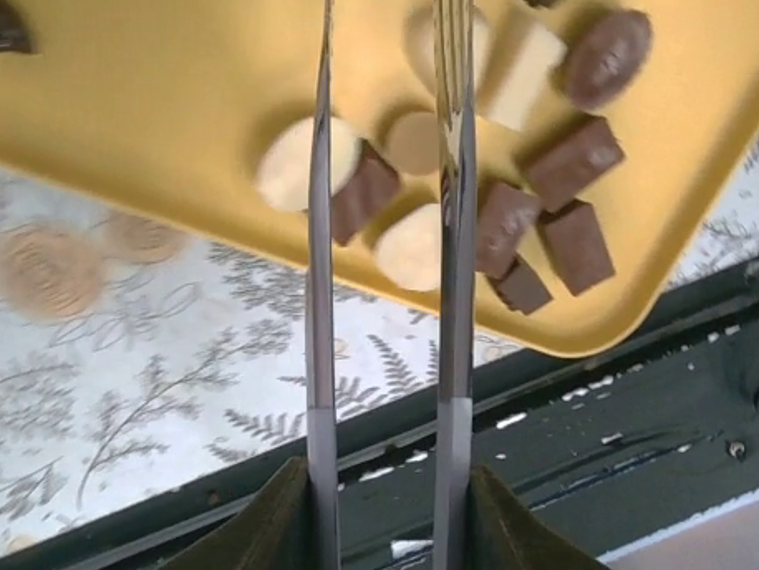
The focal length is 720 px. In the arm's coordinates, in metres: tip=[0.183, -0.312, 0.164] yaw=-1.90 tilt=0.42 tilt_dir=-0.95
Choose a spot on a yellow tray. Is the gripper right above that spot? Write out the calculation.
Yellow tray: at (135, 115)
Spot straight below the gripper: (302, 240)
Gap right in the picture ≈ -0.054 m
Gap up in the picture ≈ 0.046 m
Picture right, in the arm's axes = (cos(yaw), sin(yaw)) = (cos(-1.90), sin(-1.90)) = (-0.323, -0.946)
Picture up, in the arm's axes = (-sin(yaw), cos(yaw)) = (0.946, -0.323)
Move = gap right × picture right + gap up × picture up = -0.054 × (-0.323, -0.946) + 0.046 × (0.946, -0.323) = (0.061, 0.036) m
New position = tip + move = (0.183, -0.312) + (0.061, 0.036) = (0.244, -0.276) m
Distance to move = √(0.061² + 0.036²) = 0.071 m
Lined up (within 0.02 m)? 0.071 ≥ 0.02, so no
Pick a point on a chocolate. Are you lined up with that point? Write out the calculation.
Chocolate: at (584, 156)
Spot straight below the gripper: (302, 240)
Gap right in the picture ≈ 0.108 m
Gap up in the picture ≈ 0.028 m
Picture right, in the arm's axes = (cos(yaw), sin(yaw)) = (cos(-1.90), sin(-1.90)) = (-0.323, -0.946)
Picture up, in the arm's axes = (-sin(yaw), cos(yaw)) = (0.946, -0.323)
Move = gap right × picture right + gap up × picture up = 0.108 × (-0.323, -0.946) + 0.028 × (0.946, -0.323) = (-0.008, -0.111) m
New position = tip + move = (0.183, -0.312) + (-0.008, -0.111) = (0.175, -0.423) m
Distance to move = √((-0.008)² + (-0.111)²) = 0.111 m
Lined up (within 0.02 m)? 0.111 ≥ 0.02, so no
